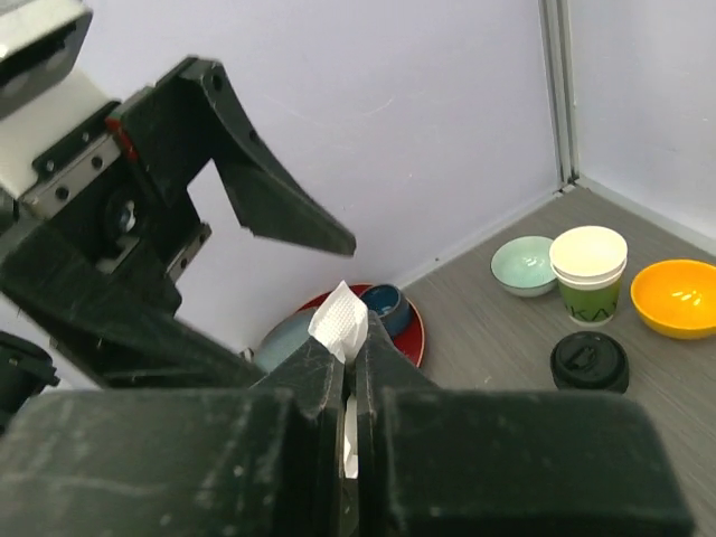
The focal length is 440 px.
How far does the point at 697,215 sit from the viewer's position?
653 millimetres

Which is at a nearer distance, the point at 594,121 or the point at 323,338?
the point at 323,338

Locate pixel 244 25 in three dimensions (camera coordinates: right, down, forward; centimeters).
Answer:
(-14.9, -31.3, 56.0)

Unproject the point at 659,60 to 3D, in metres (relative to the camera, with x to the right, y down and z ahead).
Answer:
(0.400, -0.276, 0.579)

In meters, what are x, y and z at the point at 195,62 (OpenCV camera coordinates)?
(-0.079, -0.099, 0.210)

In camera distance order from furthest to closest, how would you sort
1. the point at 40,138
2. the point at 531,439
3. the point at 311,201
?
the point at 311,201
the point at 40,138
the point at 531,439

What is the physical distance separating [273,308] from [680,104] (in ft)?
2.311

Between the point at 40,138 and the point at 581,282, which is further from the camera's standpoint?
the point at 581,282

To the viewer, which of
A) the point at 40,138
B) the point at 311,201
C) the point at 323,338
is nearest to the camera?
the point at 323,338

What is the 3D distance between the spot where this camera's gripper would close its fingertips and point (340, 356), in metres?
0.041

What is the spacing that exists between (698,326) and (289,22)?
638 millimetres

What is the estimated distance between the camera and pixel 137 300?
171 mm

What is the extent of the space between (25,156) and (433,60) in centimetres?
62.2

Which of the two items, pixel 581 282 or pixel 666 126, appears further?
pixel 666 126

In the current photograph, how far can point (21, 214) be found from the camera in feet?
0.534

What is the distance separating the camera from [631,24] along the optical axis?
0.588 metres

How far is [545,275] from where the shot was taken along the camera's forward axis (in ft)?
2.154

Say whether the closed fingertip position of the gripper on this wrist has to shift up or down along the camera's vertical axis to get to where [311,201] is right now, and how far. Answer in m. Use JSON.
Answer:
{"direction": "up", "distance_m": 0.054}

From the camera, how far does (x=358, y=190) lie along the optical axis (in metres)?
0.746

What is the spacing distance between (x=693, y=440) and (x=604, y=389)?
0.094 m

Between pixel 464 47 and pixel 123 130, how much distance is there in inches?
24.47

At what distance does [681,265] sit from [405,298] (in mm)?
381

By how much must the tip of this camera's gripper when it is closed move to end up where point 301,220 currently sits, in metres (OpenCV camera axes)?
(-0.030, -0.044, 0.096)

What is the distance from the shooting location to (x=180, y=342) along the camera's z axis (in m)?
0.176

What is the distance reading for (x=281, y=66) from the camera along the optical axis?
60.0 cm

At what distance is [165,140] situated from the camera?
8.03 inches

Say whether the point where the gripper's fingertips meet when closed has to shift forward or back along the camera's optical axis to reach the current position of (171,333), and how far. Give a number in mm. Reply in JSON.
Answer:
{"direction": "forward", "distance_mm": 25}
